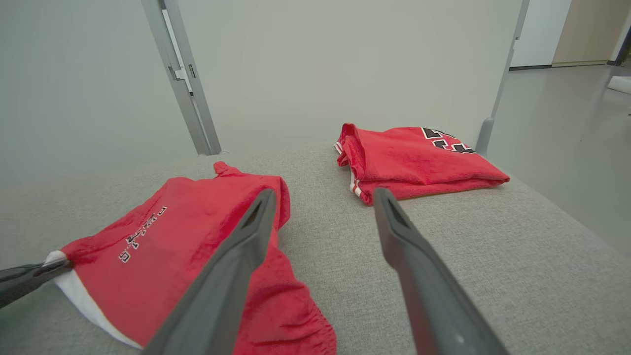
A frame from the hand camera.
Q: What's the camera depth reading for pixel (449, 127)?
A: 865mm
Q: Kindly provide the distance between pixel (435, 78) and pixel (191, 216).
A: 821mm
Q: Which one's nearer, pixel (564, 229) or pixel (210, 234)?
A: pixel (210, 234)
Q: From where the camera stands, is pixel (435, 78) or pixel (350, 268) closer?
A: pixel (350, 268)
